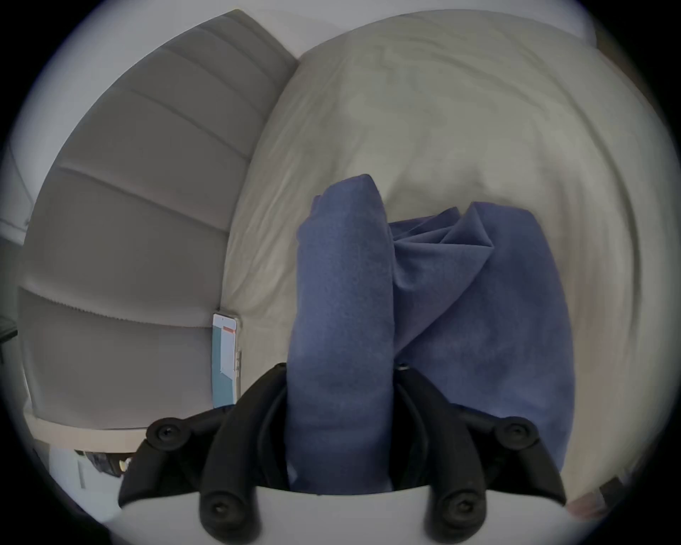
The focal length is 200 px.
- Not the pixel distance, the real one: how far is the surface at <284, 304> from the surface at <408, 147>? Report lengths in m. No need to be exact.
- 0.22 metres
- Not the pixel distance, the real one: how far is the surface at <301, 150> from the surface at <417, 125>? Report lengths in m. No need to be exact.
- 0.18 metres
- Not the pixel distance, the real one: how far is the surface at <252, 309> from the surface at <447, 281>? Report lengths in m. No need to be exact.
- 0.24 metres
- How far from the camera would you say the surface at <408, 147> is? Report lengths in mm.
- 176 millimetres
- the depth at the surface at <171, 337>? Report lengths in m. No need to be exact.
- 0.21 metres
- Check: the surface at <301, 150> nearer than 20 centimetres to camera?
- No
